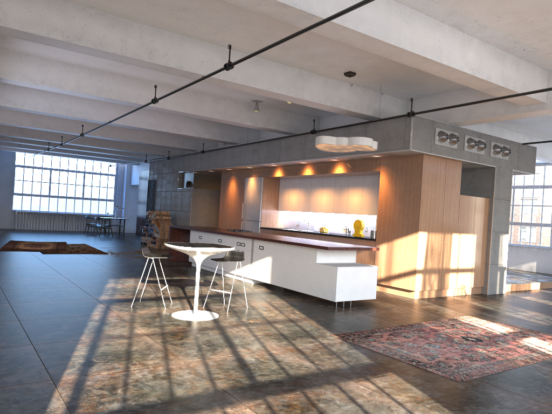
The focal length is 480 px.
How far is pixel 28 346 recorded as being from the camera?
15.0 ft

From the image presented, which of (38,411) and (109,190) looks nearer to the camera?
(38,411)

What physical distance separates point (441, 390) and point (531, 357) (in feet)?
6.06

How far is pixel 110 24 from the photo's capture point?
6.44 metres

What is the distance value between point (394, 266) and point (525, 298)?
297cm

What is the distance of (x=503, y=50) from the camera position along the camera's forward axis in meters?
6.86

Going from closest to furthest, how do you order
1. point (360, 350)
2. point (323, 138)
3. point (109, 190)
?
point (360, 350), point (323, 138), point (109, 190)

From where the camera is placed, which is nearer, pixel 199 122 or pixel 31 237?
pixel 199 122

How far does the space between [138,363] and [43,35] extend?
432 centimetres

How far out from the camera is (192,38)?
7112mm

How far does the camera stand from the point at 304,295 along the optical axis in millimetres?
8612

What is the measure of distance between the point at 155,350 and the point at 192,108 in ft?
21.9

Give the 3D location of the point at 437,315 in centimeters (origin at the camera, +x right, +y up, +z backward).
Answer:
(221, -153, -745)

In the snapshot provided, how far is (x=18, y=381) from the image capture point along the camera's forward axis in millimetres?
3704

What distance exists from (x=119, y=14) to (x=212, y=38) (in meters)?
1.31

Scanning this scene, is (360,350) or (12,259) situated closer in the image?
(360,350)

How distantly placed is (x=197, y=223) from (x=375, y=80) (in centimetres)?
929

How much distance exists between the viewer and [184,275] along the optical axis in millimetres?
10237

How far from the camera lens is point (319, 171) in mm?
11341

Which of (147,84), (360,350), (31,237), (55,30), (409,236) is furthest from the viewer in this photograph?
(31,237)

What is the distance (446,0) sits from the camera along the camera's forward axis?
214 inches

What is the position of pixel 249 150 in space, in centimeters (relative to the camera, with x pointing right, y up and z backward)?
(-129, 183, -1308)

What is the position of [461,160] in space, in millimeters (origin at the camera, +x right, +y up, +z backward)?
(3242, 1119, -9360)
